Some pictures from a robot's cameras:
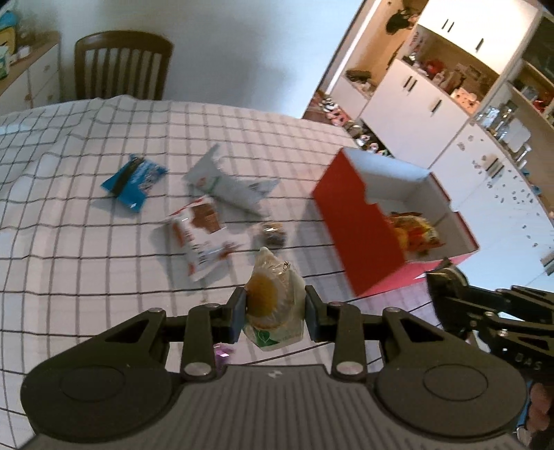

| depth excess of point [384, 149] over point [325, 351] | 6.7 feet |
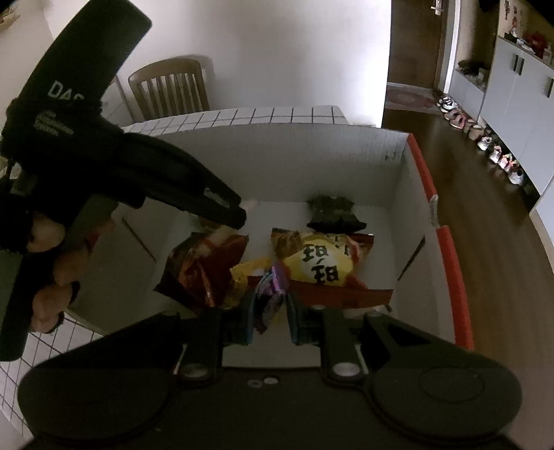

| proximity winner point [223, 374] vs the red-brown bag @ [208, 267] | point [223, 374] |
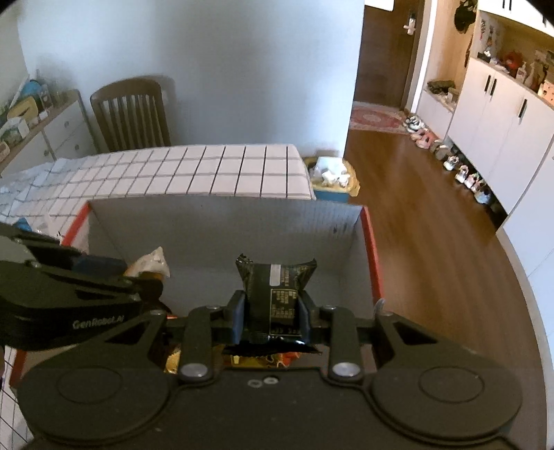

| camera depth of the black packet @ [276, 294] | 0.4 feet |
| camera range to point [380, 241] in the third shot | 4.3 feet |
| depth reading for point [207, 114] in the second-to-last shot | 1.7 feet |
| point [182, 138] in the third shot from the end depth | 1.4 feet |
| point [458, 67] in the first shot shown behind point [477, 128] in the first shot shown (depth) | 0.7 feet |
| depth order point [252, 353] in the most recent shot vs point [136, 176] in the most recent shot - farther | point [136, 176] in the most recent shot |
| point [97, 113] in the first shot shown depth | 1.3 feet |
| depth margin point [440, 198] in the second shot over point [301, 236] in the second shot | 3.5 feet |
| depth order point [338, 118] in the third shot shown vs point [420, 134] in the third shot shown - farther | point [420, 134] in the third shot shown |
